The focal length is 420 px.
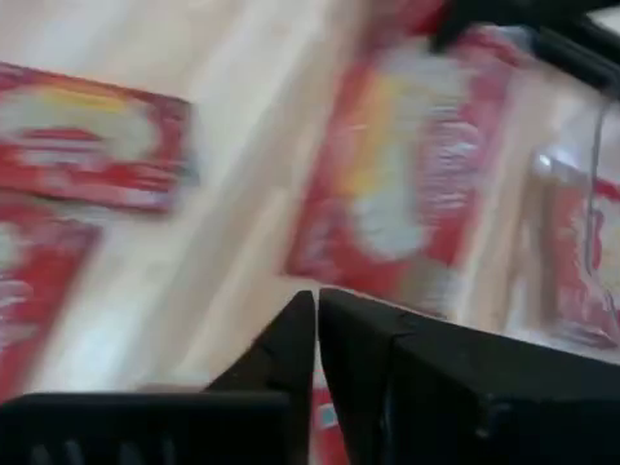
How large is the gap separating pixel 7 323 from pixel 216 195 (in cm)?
17.0

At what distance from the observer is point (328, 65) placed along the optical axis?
42.4 centimetres

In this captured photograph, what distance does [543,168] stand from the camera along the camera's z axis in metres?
0.449

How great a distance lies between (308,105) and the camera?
398 millimetres

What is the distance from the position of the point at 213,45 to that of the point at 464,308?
330mm

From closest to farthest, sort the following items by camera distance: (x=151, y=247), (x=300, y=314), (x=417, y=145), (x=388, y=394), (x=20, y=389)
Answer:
1. (x=388, y=394)
2. (x=300, y=314)
3. (x=20, y=389)
4. (x=151, y=247)
5. (x=417, y=145)

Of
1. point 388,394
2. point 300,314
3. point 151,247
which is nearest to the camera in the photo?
point 388,394

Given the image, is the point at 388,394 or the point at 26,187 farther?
the point at 26,187

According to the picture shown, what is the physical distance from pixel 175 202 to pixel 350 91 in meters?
0.209

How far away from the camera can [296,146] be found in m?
0.377

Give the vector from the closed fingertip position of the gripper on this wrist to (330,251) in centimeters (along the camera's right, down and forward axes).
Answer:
(1.5, -0.5, 23.6)

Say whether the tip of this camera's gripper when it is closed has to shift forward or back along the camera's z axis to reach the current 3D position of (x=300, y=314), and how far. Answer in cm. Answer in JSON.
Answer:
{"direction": "back", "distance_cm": 2.1}

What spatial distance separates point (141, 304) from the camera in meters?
0.289

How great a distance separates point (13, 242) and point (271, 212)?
18.8 cm

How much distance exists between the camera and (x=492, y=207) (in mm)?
412

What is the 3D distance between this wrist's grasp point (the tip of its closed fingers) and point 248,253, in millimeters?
223

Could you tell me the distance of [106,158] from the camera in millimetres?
305

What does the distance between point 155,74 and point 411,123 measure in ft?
0.813

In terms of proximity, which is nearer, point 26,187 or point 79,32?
point 26,187

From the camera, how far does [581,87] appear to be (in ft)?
1.693

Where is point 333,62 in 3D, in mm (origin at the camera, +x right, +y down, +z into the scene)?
(23, -172, 428)

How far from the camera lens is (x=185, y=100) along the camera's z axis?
34.6cm

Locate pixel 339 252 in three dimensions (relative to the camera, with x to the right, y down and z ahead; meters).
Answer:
(0.023, 0.017, 0.348)

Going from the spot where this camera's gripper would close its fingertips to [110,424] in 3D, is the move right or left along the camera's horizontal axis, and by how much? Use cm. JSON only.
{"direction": "left", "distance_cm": 1.7}

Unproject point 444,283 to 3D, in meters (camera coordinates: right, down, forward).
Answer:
(0.114, 0.044, 0.366)

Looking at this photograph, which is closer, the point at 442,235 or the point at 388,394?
the point at 388,394
